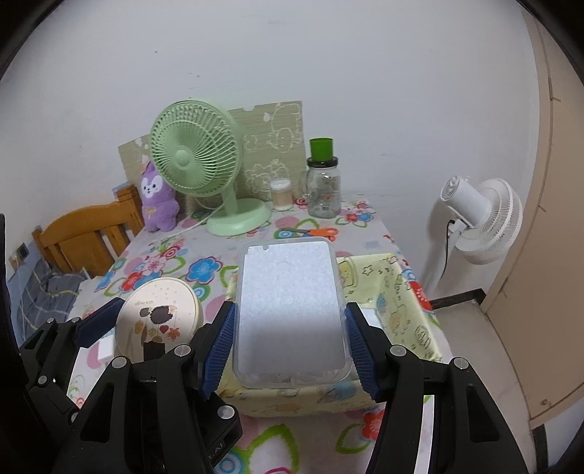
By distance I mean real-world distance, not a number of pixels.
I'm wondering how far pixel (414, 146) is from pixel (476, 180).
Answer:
The straight-line distance between pixel (476, 180) and pixel (414, 146) is 32.5cm.
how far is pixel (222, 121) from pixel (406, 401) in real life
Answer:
Measured in 3D, the distance from pixel (406, 401) to pixel (222, 121) is 42.5cm.
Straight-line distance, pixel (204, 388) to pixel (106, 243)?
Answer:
The segment joining pixel (204, 388) and pixel (106, 243) has a length of 100.8cm.
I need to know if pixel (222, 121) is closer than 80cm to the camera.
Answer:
Yes
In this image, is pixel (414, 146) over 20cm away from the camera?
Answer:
Yes
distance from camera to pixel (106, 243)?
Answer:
Pixel (106, 243) lies at roughly 72.3cm from the camera.
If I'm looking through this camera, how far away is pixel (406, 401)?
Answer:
Seen from the camera, pixel (406, 401) lies at a depth of 4.8cm.
